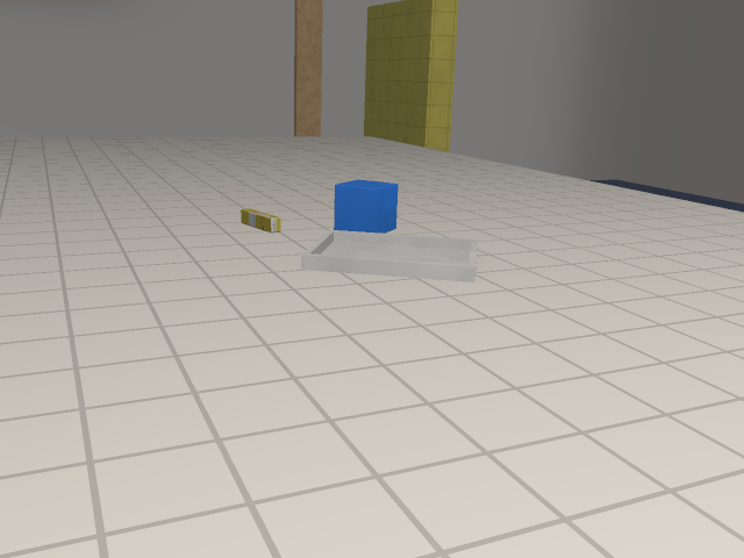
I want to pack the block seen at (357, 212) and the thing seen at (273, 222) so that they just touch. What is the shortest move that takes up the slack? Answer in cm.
Roughly 5.2 centimetres.
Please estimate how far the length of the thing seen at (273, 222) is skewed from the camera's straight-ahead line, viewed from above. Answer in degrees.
Roughly 41°.
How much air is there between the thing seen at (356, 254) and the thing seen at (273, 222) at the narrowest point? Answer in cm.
Roughly 6.2 centimetres.
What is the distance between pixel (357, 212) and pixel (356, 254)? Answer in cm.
Roughly 9.5 centimetres.
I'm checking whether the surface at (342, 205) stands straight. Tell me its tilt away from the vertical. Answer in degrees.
Roughly 0°.
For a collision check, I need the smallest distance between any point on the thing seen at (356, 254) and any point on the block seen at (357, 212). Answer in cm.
Roughly 3.7 centimetres.
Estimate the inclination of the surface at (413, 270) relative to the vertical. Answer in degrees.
Roughly 0°.
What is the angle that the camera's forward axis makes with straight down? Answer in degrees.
Roughly 74°.
